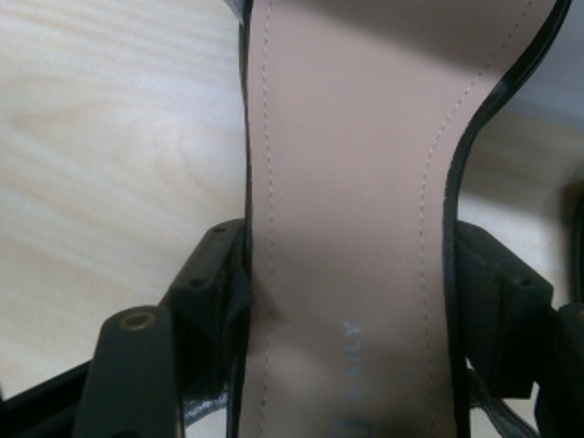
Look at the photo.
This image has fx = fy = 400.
The distance of the wooden table located at (57, 137) from the beige insole located at (349, 137) is about 16.4 centimetres.
Of the beige insole located at (349, 137) and the wooden table located at (57, 137), the one with the larger depth is the wooden table.
Of the two, pixel (360, 402) and pixel (234, 125), the farther is pixel (234, 125).
